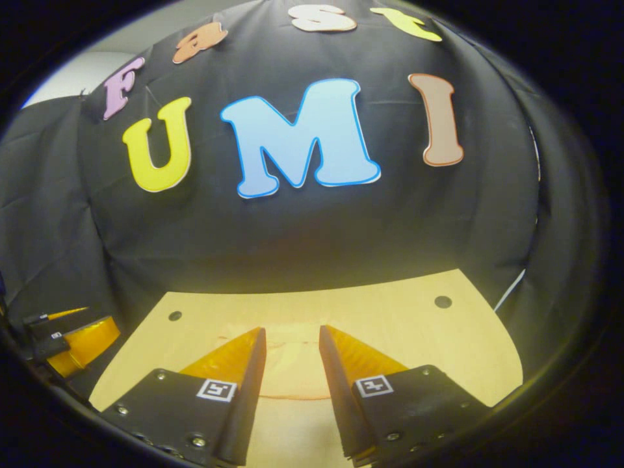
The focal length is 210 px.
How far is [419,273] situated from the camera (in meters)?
0.372

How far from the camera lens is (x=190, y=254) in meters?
0.368

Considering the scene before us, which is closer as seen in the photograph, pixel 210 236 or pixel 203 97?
pixel 203 97

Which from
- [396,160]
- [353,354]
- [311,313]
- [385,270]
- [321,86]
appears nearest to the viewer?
[353,354]

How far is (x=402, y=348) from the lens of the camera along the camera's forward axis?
216 mm

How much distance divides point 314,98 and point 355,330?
370 mm

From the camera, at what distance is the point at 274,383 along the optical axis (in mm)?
189

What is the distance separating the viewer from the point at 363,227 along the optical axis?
326 mm

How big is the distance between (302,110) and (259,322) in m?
0.370

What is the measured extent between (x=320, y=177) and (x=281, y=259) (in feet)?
0.570

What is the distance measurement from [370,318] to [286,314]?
136mm

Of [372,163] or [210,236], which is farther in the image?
[210,236]

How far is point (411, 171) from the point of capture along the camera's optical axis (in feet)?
0.901

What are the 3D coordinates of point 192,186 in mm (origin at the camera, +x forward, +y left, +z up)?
(297, 197, 91)

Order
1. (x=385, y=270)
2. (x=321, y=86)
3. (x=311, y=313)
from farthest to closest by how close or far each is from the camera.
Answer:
(x=385, y=270), (x=311, y=313), (x=321, y=86)

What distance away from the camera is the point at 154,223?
13.34 inches

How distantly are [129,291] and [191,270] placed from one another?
347 mm

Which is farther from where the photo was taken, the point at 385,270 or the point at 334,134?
the point at 385,270

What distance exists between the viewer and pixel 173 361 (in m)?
0.213

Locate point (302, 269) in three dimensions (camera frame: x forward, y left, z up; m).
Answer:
(0.371, 0.016, -0.072)

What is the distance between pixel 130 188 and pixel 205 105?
10.21 inches

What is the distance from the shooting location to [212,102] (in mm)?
225

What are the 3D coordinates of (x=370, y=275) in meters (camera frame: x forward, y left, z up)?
(0.375, -0.111, -0.088)
